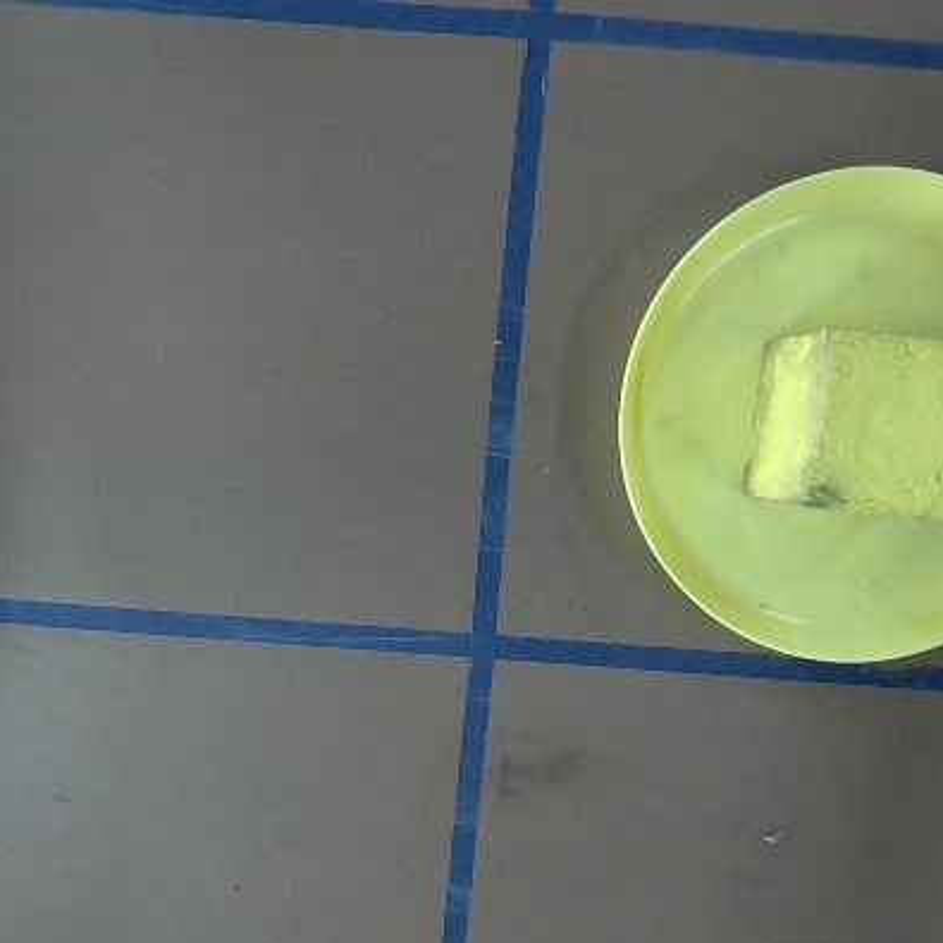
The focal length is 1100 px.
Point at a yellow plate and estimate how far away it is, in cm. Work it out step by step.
Position in the image: (700, 516)
Edges: (860, 168), (860, 662)
Size in the image = 662 - 168 = 494 px
Real size ~ 18.5 cm
Depth = focal length * real size / size in the image = 1100 * 18.5 / 494 = 41.2 cm
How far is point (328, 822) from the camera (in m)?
0.455
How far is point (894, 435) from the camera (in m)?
0.371
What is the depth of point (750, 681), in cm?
44.6
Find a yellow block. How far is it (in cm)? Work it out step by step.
Position in the image: (879, 426)
Edges: (856, 510), (882, 333)
Size in the image = sqrt((882 - 856)**2 + (510 - 333)**2) = 179 px
Real size ~ 5.9 cm
Depth = focal length * real size / size in the image = 1100 * 5.9 / 179 = 36.3 cm
